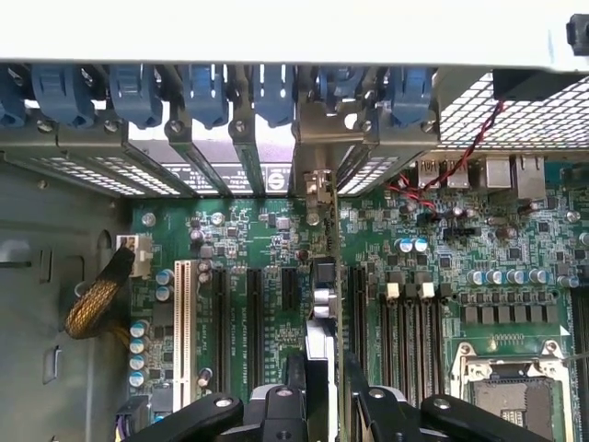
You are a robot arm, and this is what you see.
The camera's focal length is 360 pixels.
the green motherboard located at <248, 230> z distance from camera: 22.5 centimetres
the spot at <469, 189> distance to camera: 21.9 centimetres
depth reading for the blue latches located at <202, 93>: 10.1 centimetres
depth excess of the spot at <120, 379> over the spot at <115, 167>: 6.5 centimetres
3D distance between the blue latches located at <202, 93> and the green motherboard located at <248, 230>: 13.0 centimetres
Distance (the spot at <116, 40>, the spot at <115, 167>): 7.9 centimetres
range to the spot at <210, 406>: 8.8 centimetres
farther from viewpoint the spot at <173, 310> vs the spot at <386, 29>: the spot at <173, 310>
